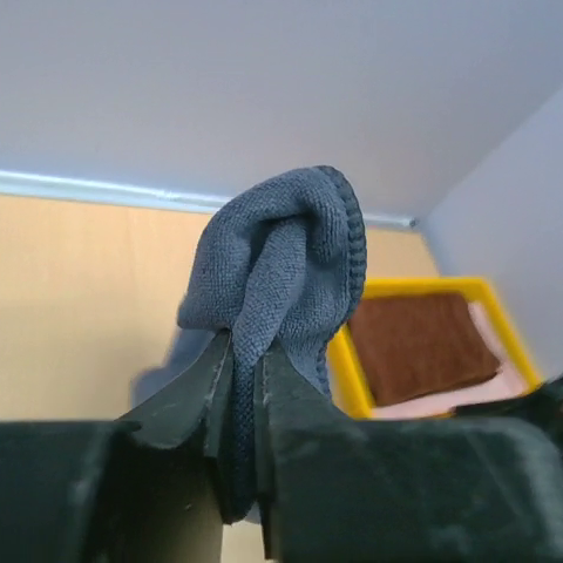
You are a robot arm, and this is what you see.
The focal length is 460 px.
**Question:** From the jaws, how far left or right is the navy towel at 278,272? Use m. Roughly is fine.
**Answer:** Roughly 0.01 metres to the right for the navy towel at 278,272.

